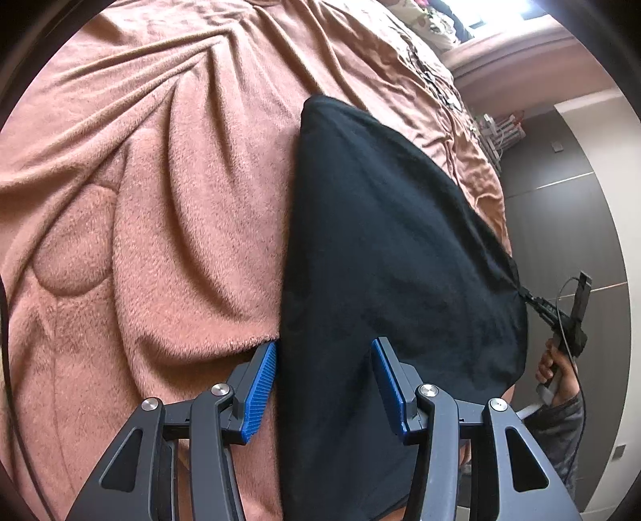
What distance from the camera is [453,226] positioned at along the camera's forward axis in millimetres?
211

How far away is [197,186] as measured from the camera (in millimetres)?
105

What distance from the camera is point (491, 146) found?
3.577 ft

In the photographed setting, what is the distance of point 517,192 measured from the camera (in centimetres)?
113.8

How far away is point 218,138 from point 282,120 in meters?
0.05

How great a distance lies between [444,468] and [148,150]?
17.1 cm

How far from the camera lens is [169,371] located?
87 mm

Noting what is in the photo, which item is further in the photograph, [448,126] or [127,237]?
[448,126]

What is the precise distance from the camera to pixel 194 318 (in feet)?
0.32

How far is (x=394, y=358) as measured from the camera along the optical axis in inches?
3.93

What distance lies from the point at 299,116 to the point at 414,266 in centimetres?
14.0

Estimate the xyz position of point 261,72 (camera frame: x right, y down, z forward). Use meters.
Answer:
(-0.047, -0.161, 0.139)

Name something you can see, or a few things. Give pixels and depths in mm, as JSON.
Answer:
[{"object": "pink fleece blanket", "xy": [160, 200], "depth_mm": 96}]

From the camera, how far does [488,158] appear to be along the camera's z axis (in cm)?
111.5

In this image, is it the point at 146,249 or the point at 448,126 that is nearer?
the point at 146,249

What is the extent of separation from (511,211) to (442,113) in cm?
127.2

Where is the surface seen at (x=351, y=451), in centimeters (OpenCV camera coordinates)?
(1.8, 10.7, 12.3)

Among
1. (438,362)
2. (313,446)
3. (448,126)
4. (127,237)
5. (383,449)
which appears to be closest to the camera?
(127,237)
